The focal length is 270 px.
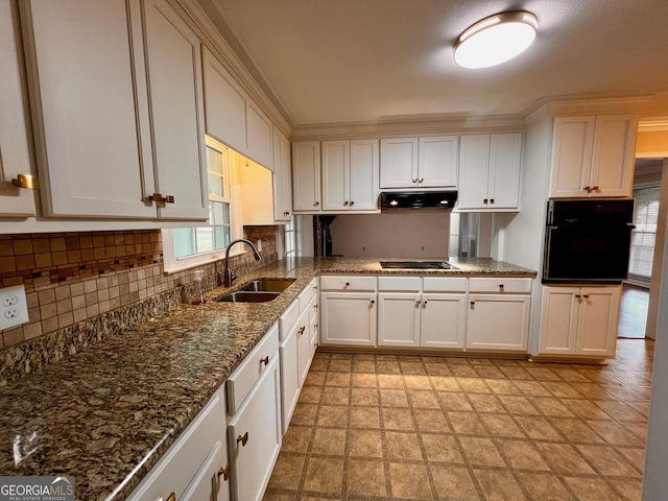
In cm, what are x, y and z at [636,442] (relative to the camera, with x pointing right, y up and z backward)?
(183, -116, -165)

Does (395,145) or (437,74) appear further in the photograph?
(395,145)

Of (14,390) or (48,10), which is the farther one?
(14,390)

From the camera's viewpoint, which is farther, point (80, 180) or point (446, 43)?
point (446, 43)

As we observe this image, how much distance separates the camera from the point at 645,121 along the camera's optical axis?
264 cm

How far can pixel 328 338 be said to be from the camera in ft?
9.15

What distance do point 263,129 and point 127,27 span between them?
1275mm

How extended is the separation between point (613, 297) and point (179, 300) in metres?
3.44

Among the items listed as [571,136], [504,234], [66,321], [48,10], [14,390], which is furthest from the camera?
[504,234]

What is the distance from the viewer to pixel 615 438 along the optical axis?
1.68 metres

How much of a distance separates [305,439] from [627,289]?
7103 mm

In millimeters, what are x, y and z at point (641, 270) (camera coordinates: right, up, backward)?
(6274, -415, -5574)

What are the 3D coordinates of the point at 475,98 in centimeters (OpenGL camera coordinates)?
(116, 125, -225)

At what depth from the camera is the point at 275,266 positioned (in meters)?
2.80

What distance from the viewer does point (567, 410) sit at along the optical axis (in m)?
1.94

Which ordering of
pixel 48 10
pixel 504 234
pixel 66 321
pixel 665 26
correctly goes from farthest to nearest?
pixel 504 234 > pixel 665 26 > pixel 66 321 > pixel 48 10

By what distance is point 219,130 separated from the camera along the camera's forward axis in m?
1.42

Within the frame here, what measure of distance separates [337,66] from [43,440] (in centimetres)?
209

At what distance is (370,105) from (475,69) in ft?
2.77

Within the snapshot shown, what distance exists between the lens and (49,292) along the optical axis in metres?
0.92

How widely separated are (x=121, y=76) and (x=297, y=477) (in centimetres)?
189

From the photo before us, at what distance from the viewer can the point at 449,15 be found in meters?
1.34

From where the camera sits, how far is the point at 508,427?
1.78 m
